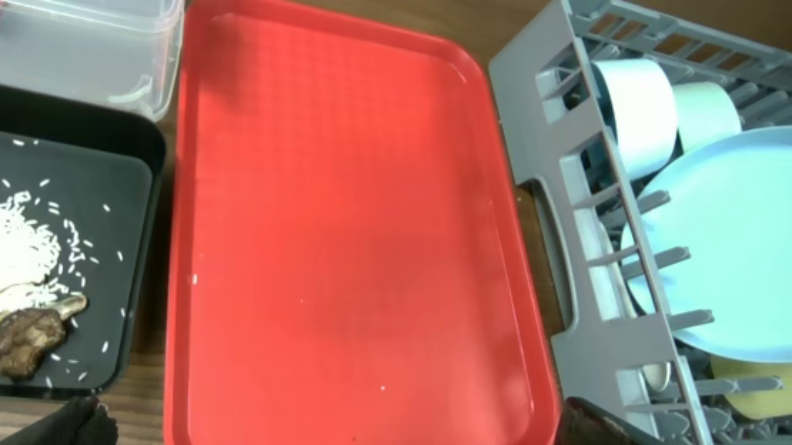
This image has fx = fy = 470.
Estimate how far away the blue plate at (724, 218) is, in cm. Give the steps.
Physical size ≈ 17.7 cm
Edges: (717, 141), (717, 354)
Size in pixels = 354 - 141 = 213 px
Distance from the camera = focal length * physical size / size in pixels = 470 * 17.7 / 213 = 39.1 cm
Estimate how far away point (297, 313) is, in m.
0.339
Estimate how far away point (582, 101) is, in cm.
40.7
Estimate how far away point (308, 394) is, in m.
0.322
